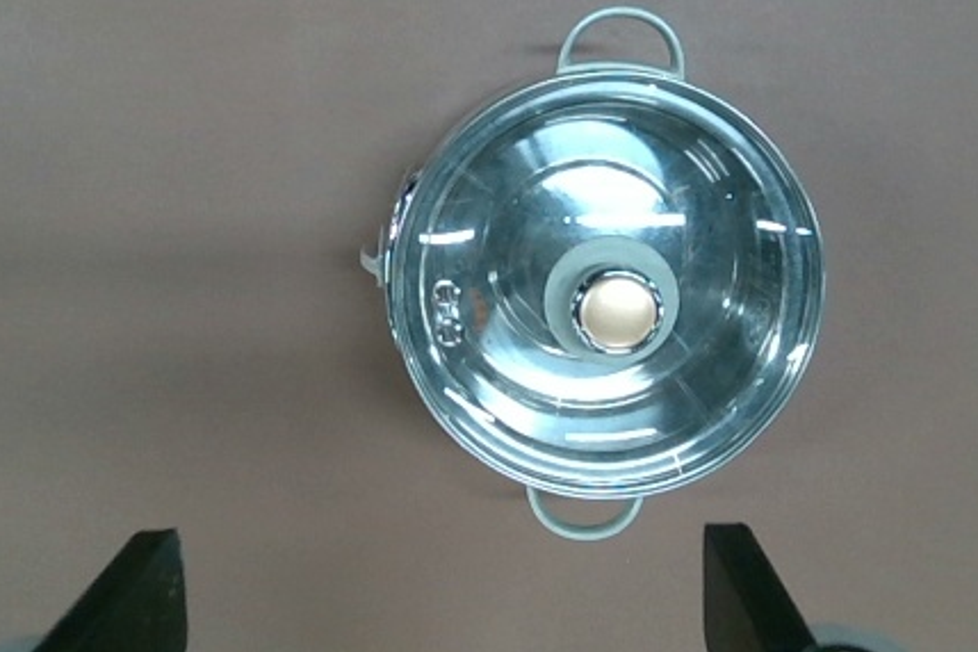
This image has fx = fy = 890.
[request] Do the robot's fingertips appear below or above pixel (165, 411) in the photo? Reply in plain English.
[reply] In the photo, the robot's fingertips are below pixel (165, 411).
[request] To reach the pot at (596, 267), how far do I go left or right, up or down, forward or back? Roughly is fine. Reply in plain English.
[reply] 0.06 m to the right, 0.00 m up and 0.29 m forward, relative to the hand.
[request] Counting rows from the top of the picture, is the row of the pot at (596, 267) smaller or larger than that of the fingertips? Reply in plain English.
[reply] The row number is smaller for the pot at (596, 267).
